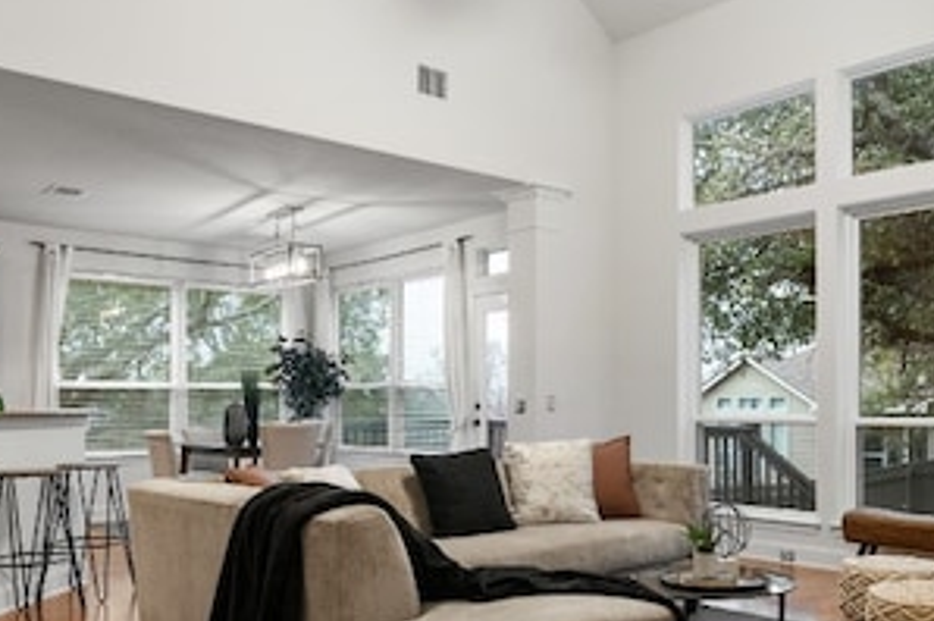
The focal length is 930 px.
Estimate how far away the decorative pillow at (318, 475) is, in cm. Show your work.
Edge pixels: (276, 473), (359, 482)
Real span ≈ 34.8 cm
Apparent span = √((359 − 276)² + (482 − 473)²) = 83 px
Depth = focal length × real span / apparent span = 930 × 34.8 / 83 = 389.9 cm
